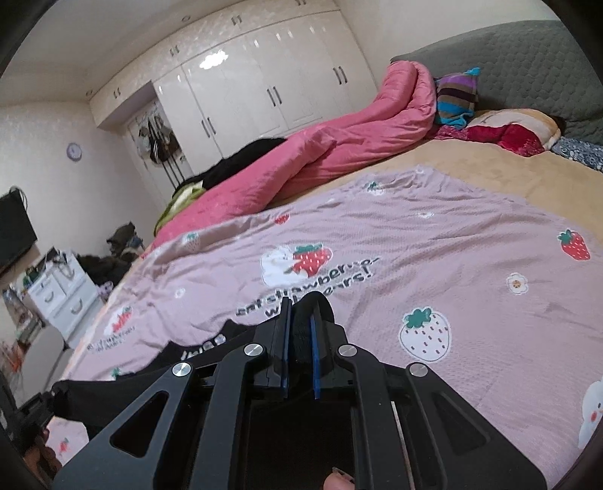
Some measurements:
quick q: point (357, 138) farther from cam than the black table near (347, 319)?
not in the image
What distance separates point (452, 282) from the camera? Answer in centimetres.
25.4 cm
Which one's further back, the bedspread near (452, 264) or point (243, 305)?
point (243, 305)
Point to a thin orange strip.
no thin orange strip visible
